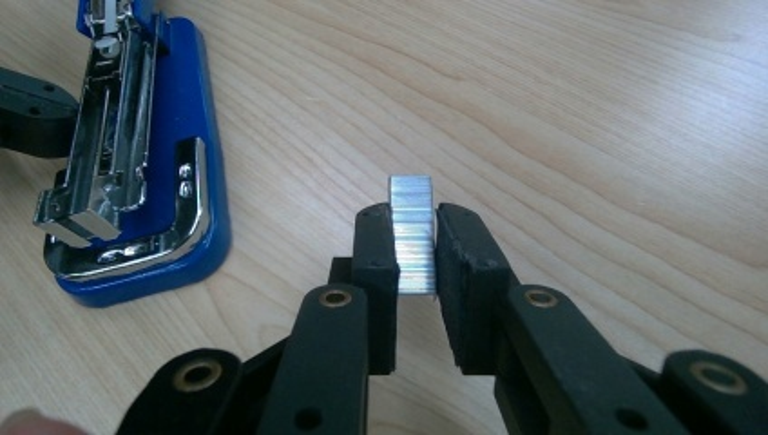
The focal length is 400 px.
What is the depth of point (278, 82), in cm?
17.9
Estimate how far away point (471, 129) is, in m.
0.160
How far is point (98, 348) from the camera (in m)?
0.127
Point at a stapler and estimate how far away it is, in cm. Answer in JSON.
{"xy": [131, 214], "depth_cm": 13.1}
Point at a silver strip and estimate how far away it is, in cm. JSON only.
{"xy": [408, 187], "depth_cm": 10.1}
